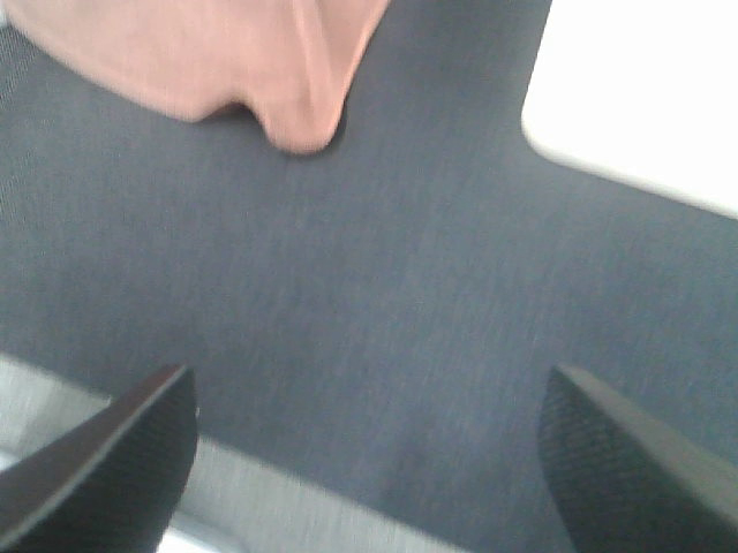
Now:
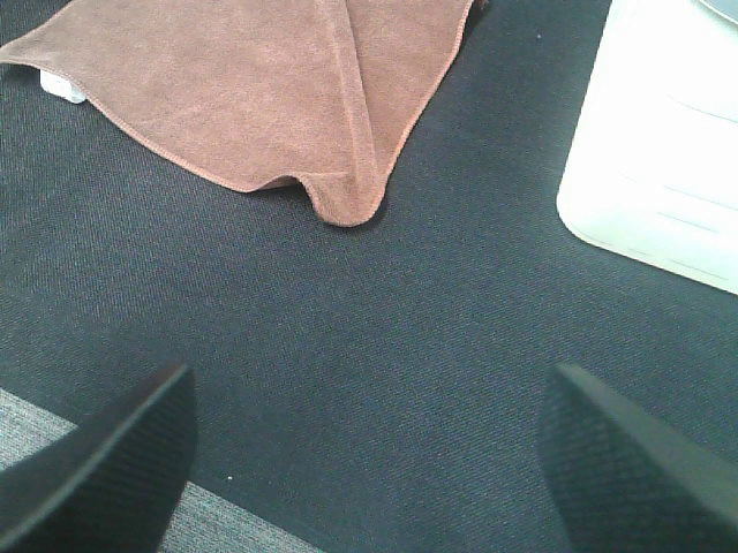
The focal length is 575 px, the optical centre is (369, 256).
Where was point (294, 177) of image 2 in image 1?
[243, 103]
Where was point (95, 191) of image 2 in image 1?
[27, 125]
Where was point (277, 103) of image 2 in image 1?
[219, 16]
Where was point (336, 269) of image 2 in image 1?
[293, 198]
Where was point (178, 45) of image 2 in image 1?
out of view
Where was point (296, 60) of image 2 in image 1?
out of view
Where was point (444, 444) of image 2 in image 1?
[410, 369]
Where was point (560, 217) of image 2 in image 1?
[524, 131]
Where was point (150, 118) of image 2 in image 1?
[81, 38]
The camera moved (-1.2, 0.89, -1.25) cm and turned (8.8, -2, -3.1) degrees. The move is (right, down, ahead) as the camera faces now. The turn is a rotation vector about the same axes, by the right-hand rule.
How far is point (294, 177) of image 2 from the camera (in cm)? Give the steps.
In image 1: (243, 103)
Lens distortion: small
With the camera's turn undone = (243, 103) rotated by (-8.8, 2, 3.1) degrees = (273, 189)
Disparity in x = 273 - 294 = -21 px
Pixels from centre = 273 - 369 = -96 px
Depth = (focal length * move right - pixels from centre * move ahead) / disparity = (575 * (-1.2) - (-96) * (-1.25)) / (-21) = (-690 - 120) / (-21) = -810 / (-21) = 38.6 cm
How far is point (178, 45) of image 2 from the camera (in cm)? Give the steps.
In image 1: out of view, so can't triangulate
Estimated depth ~ 46.8 cm
